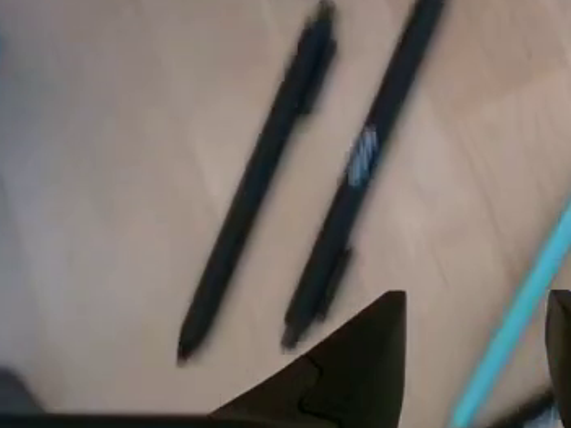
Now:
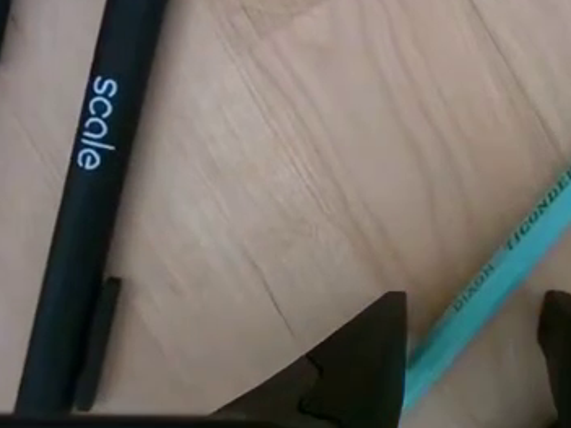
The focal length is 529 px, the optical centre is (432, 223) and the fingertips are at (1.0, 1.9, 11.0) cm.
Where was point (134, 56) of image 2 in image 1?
[386, 126]
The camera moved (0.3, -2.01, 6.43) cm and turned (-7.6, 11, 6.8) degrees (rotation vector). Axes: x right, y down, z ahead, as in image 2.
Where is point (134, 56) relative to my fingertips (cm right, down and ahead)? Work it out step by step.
In image 1: (386, 126)
Lens distortion: small
Corrected for the turn = (386, 126) rotated by (7.6, -11, -6.8) degrees = (261, 59)
Parallax in x = 261 - 134 = 127 px
Pixels from centre = 261 - 432 = -171 px
Depth = (focal length × move right - pixels from centre × move ahead) / parallax = (529 × 0.3 - (-171) × 6.43) / 127 = (158.7 - (-1099.53)) / 127 = 1258.23 / 127 = 9.9 cm
Right of the camera = (x - centre x) × depth / focal length = (134 - 432) × 9.9 / 529 = -5.6 cm
Down from the camera = (y - centre y) × depth / focal length = (56 - 223) × 9.9 / 529 = -3.1 cm
From the fingertips = (right, down, depth) - fingertips = (-5.6, -3.1, 9.9) - (1.0, 1.9, 11.0) = (-6.6, -5.0, -1.1) cm
If I closed now, would that point be between the fingertips? no
